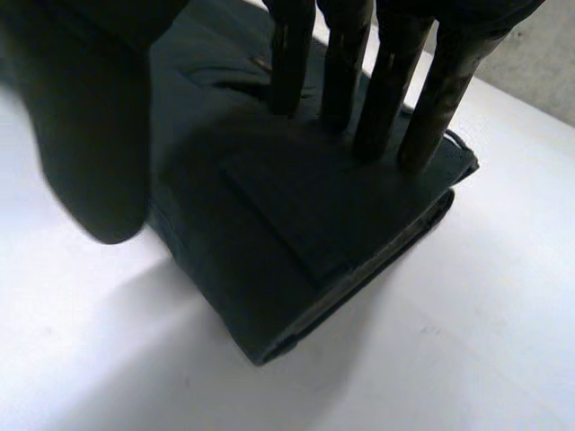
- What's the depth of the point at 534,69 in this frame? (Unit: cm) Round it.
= 53
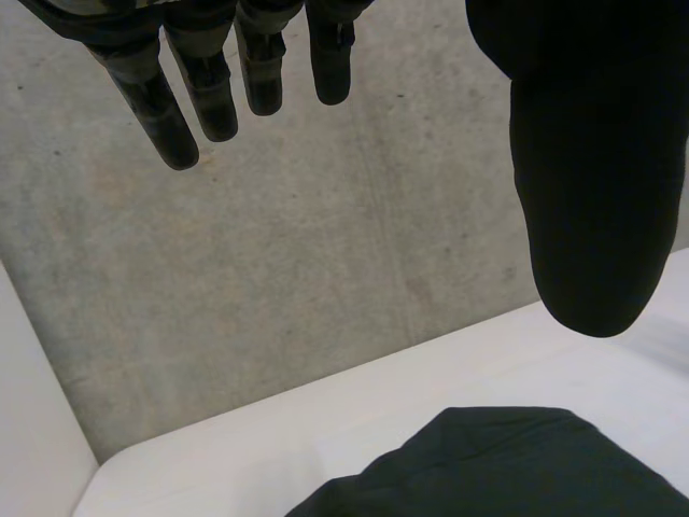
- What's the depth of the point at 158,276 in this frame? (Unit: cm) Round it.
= 66
